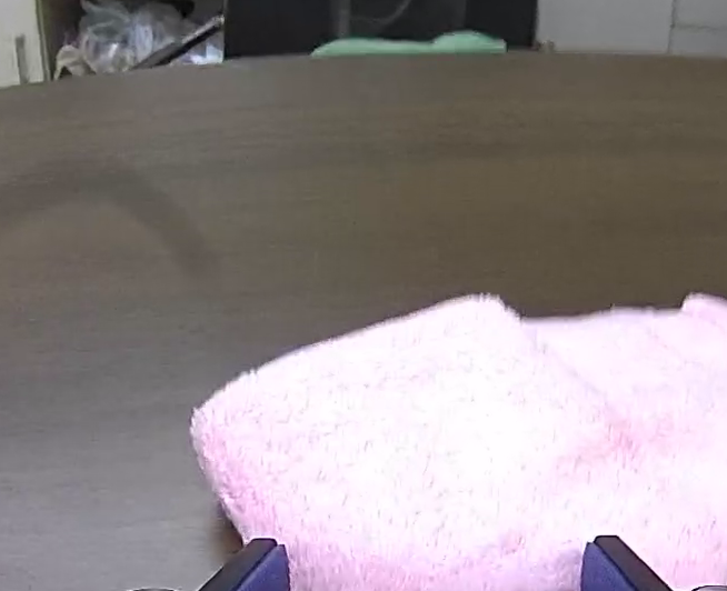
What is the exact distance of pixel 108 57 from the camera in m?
1.483

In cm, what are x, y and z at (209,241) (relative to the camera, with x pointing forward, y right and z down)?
(34.2, -6.4, -2.3)

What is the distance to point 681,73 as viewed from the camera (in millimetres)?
580

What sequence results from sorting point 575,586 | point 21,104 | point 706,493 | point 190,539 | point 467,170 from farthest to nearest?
point 21,104 → point 467,170 → point 190,539 → point 706,493 → point 575,586

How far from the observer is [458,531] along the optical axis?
0.160m

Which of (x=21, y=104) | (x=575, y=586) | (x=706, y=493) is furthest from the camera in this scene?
(x=21, y=104)

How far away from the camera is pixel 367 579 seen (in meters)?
0.153

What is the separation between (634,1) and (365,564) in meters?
1.671

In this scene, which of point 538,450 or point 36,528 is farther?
point 36,528

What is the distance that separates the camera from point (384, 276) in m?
0.316

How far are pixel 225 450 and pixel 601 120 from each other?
364 millimetres

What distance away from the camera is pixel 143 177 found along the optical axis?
40.0 cm

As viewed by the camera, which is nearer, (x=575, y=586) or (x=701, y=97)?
(x=575, y=586)

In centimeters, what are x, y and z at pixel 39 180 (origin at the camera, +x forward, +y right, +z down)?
(40.4, -16.8, -6.1)

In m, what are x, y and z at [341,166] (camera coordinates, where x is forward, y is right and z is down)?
(0.410, -0.011, -0.064)

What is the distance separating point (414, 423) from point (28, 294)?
0.194 meters

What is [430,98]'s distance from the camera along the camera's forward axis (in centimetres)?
50.1

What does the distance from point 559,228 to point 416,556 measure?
0.225m

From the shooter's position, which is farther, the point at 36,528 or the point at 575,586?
the point at 36,528

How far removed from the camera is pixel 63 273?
0.322 metres

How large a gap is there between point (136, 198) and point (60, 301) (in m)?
0.091

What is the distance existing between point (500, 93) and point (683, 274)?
23.3 centimetres

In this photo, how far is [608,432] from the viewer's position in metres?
0.184
